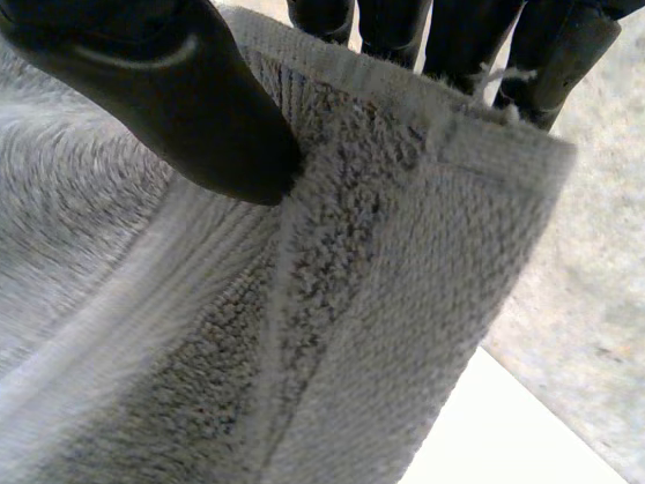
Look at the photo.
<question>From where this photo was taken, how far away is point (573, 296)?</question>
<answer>~0.564 m</answer>
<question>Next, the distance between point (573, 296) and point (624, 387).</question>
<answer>~0.124 m</answer>
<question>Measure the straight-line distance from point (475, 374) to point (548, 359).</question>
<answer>~0.101 m</answer>
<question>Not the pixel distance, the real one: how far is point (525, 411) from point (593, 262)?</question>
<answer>~0.205 m</answer>
